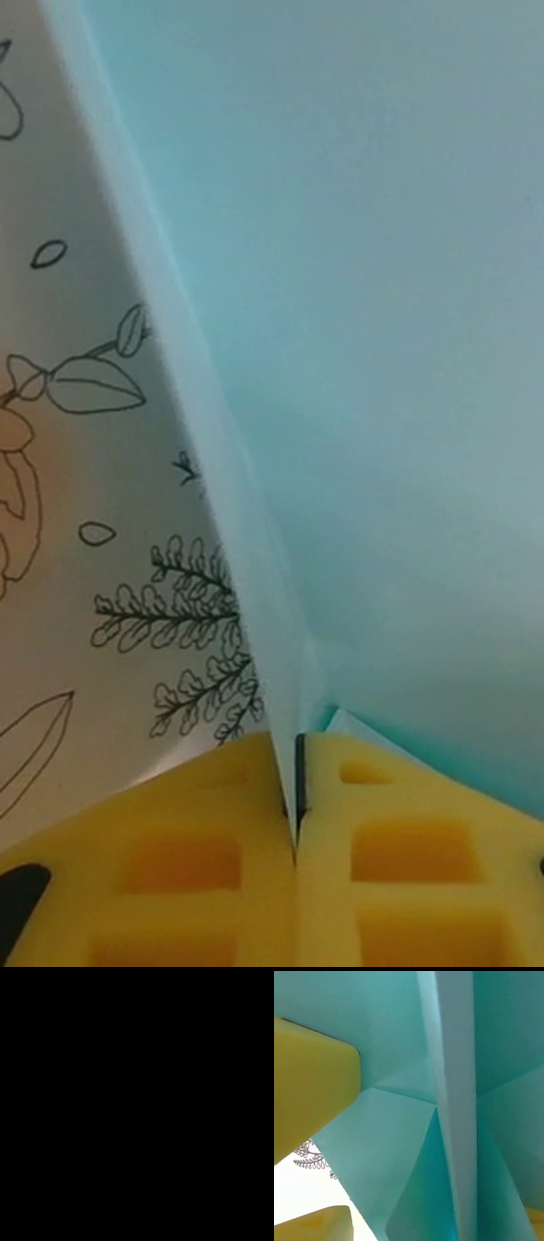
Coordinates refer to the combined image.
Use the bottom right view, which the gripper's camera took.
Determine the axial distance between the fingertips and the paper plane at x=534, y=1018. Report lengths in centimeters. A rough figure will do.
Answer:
Roughly 1 cm ahead of the tips.
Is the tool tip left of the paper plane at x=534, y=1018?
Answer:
yep
